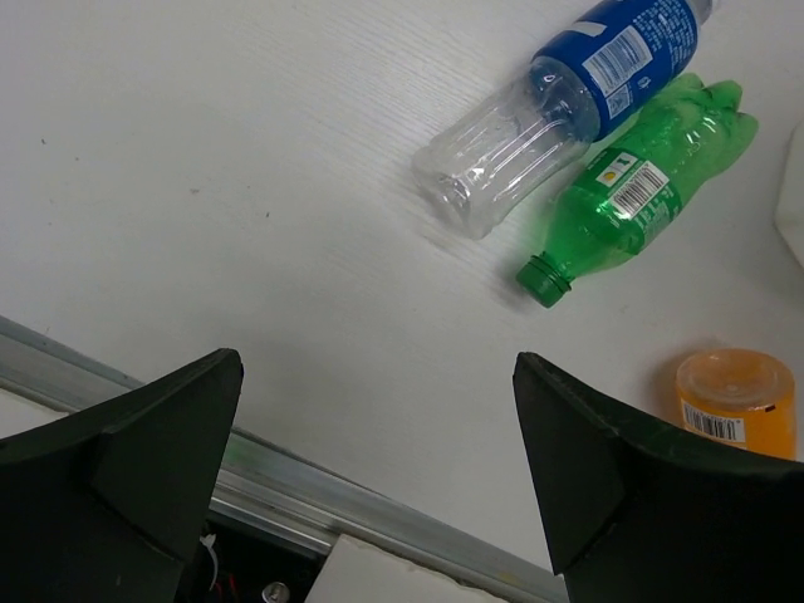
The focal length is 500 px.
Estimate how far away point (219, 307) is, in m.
0.329
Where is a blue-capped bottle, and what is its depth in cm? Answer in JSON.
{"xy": [596, 74], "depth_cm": 25.7}
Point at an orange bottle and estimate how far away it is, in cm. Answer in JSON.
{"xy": [735, 392], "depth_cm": 30.2}
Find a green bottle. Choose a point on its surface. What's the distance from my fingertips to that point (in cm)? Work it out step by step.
Where the fingertips would meet: at (374, 361), depth ≈ 14.9 cm
Green bottle: at (691, 135), depth ≈ 27.5 cm
Ahead = object depth - fingertip depth = 27.5 - 14.9 = 12.6 cm
Right of the fingertips ≈ 17.4 cm
Down from the fingertips ≈ -11.3 cm
Distance = √(ahead² + right² + down²) = √(12.6² + 17.4² + (-11.3)²) = 24.3 cm
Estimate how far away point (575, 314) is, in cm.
34.4
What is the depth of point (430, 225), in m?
0.328
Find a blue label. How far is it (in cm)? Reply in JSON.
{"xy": [626, 47], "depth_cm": 25.6}
